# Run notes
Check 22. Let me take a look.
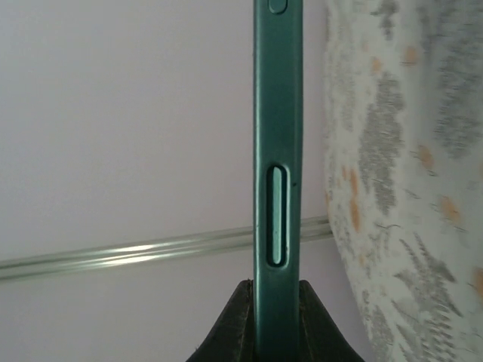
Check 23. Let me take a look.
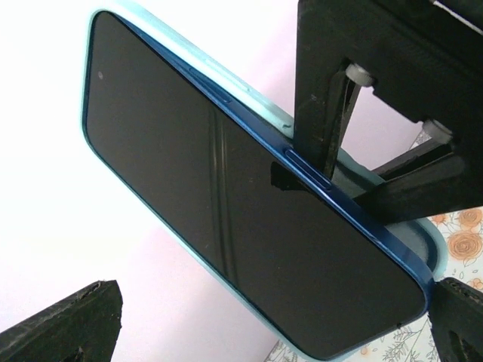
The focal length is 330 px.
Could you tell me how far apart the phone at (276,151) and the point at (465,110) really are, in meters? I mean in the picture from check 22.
It's about 0.130 meters.

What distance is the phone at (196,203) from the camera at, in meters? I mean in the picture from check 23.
That's 0.126 meters.

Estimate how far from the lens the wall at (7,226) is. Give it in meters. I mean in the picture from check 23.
The camera is 0.329 meters from the wall at (7,226).

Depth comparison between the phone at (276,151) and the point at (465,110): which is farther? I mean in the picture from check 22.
The point at (465,110) is farther.

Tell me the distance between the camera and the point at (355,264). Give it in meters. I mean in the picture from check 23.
0.093 meters, roughly.

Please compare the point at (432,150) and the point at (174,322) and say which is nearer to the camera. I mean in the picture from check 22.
The point at (432,150), I think.

